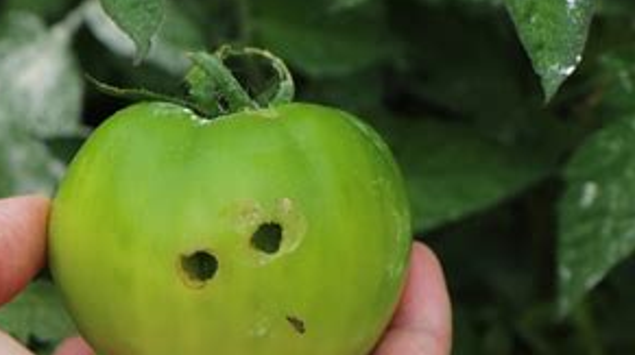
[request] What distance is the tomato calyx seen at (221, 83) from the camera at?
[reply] ~49.0 centimeters
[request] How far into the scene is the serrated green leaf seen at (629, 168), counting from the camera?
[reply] ~53.6 centimeters
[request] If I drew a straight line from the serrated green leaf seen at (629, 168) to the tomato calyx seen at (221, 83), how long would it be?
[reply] ~10.8 centimeters
